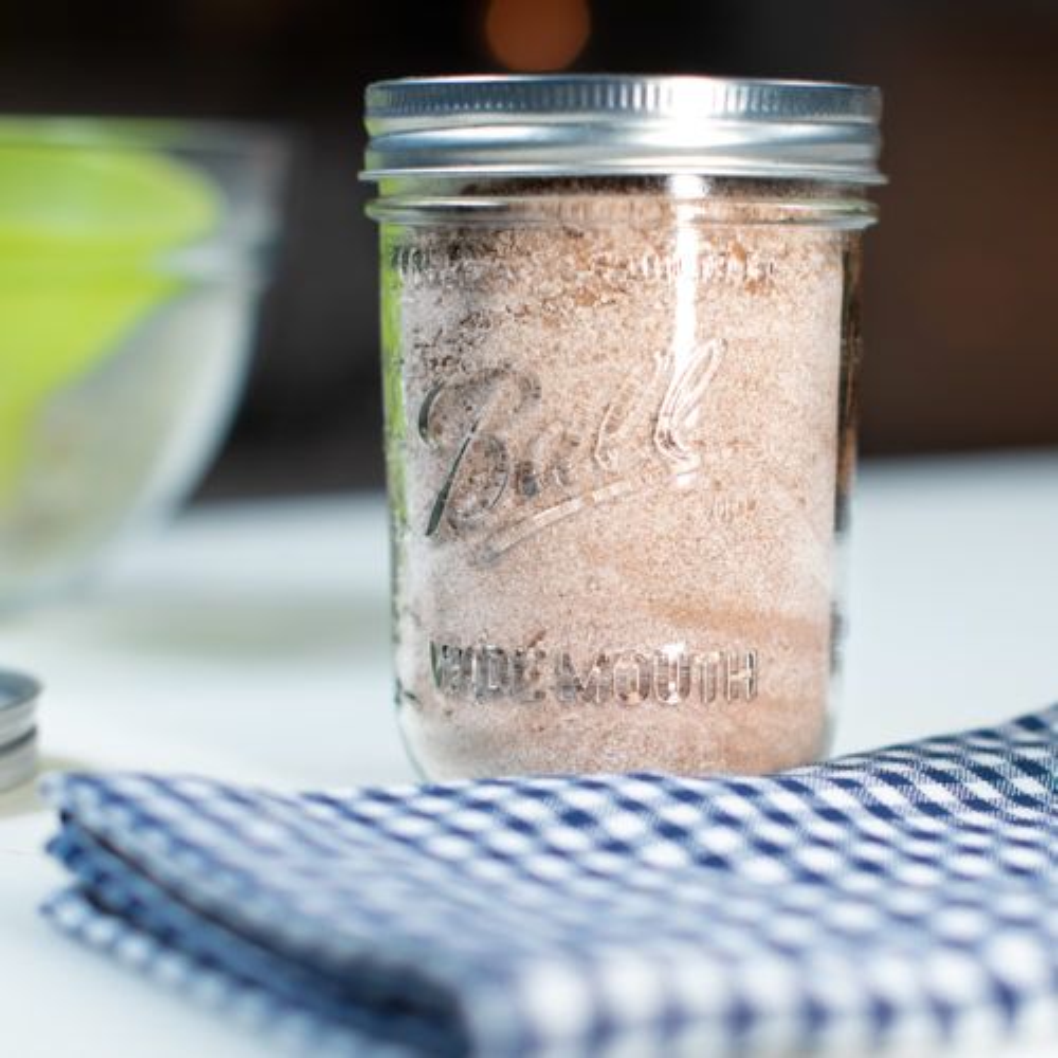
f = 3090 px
d(the spot at <455, 849>, the glass mason jar @ <618, 413>): 3.5 inches.
closer: the spot at <982, 678> or the silver metal jar lid @ <625, 125>: The silver metal jar lid @ <625, 125>.
range the silver metal jar lid @ <625, 125> to the spot at <982, 678>: 7.6 inches.
larger camera distance the spot at <455, 849> or the spot at <144, 752>: The spot at <144, 752>.
distance from camera to the glass mason jar: 20.8 inches.
3D distance between the spot at <144, 752> and the spot at <508, 168>: 5.9 inches.
the spot at <508, 168> observed depth: 20.9 inches.
